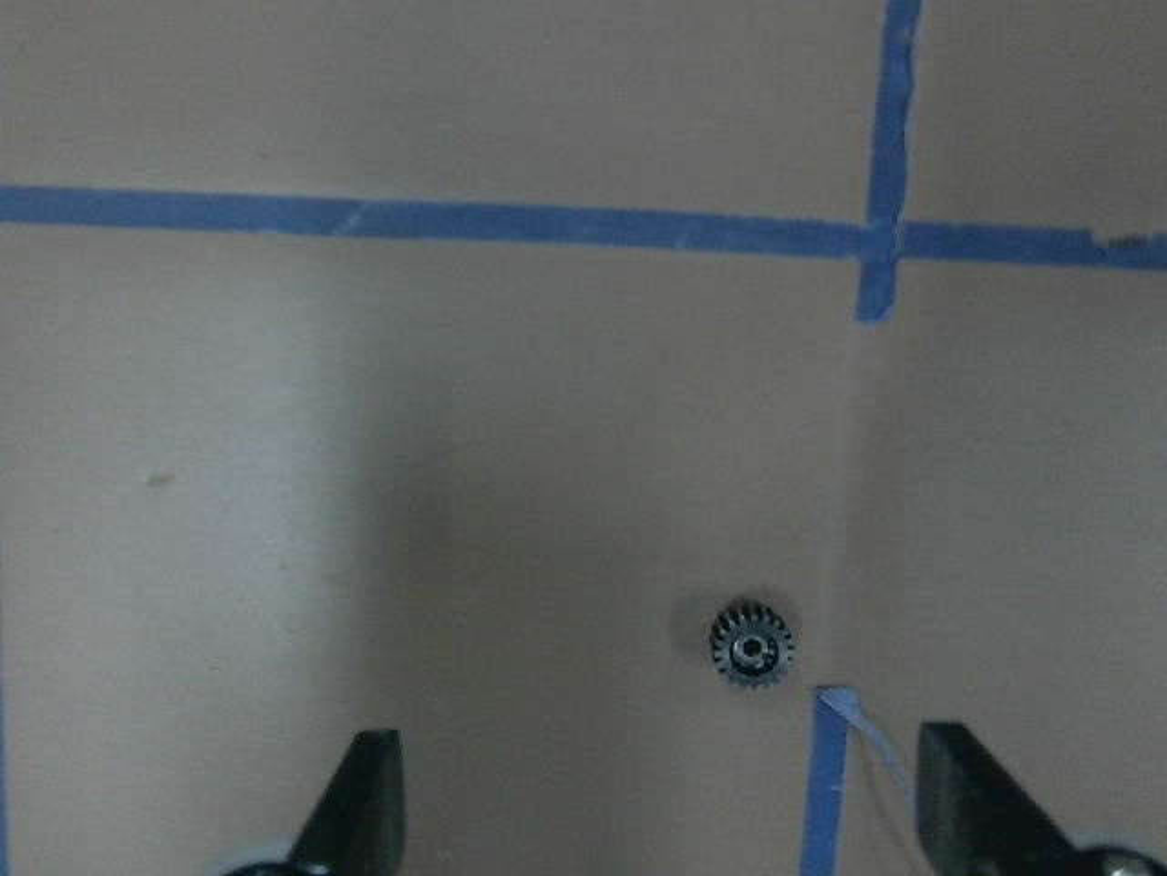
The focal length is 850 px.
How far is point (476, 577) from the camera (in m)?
0.236
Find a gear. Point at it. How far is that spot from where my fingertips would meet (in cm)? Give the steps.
Where the fingertips would meet: pixel (654, 744), depth ≈ 16.0 cm
Gear: pixel (752, 639), depth ≈ 23.2 cm
Forward = object depth − fingertip depth = 23.2 − 16.0 = 7.2 cm
Right of the fingertips ≈ 3.2 cm
Down from the fingertips ≈ -0.3 cm
Straight-line distance = √(forward² + right² + down²) = √(7.2² + 3.2² + (-0.3)²) = 7.9 cm
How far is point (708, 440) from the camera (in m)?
0.229
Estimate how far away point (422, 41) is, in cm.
21.8
